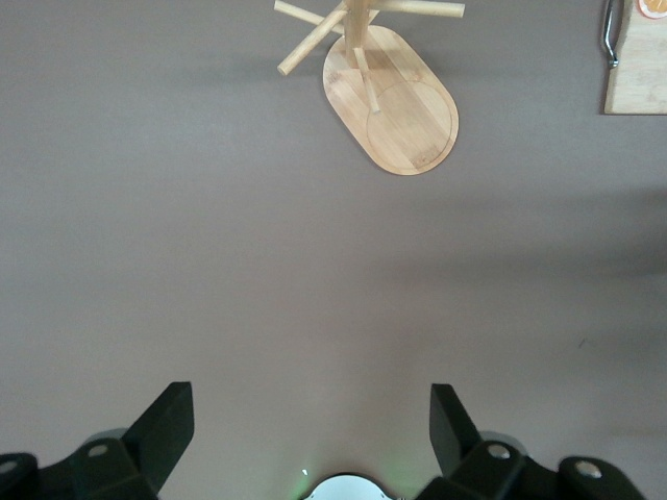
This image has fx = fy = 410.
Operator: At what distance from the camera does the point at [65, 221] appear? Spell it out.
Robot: Sixty-three centimetres
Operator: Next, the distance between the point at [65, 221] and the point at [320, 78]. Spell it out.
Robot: Forty-five centimetres
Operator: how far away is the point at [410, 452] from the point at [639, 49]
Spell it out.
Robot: Seventy centimetres
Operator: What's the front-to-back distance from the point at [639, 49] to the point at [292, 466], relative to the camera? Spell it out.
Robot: Nineteen centimetres
